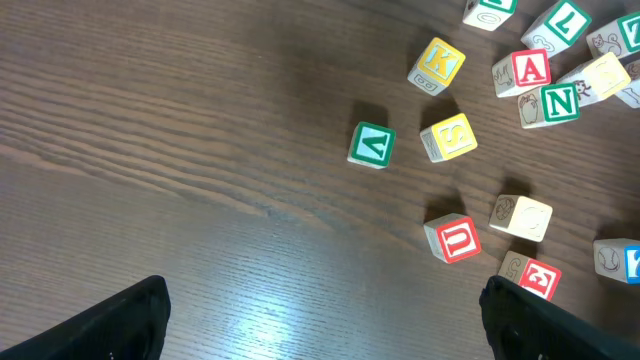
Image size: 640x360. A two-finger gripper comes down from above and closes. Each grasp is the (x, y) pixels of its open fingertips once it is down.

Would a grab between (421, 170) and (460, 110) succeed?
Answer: Yes

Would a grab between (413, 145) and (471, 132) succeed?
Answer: Yes

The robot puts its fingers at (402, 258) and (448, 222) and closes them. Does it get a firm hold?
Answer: No

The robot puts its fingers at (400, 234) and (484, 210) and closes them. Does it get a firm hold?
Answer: Yes

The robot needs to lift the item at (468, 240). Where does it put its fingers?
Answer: [[409, 224], [482, 245]]

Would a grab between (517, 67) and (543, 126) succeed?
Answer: No

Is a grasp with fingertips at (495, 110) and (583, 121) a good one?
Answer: Yes

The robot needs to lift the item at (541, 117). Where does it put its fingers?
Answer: [[491, 56], [559, 131]]

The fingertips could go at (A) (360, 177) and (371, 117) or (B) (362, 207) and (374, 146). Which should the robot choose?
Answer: A

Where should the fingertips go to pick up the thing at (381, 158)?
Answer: [[338, 140], [398, 155]]

